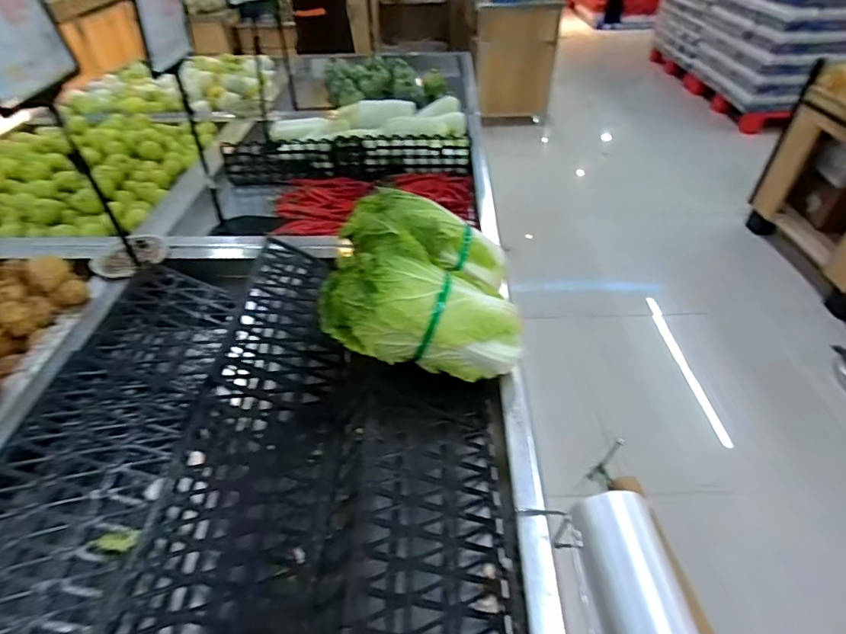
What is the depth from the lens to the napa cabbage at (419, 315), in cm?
71.5
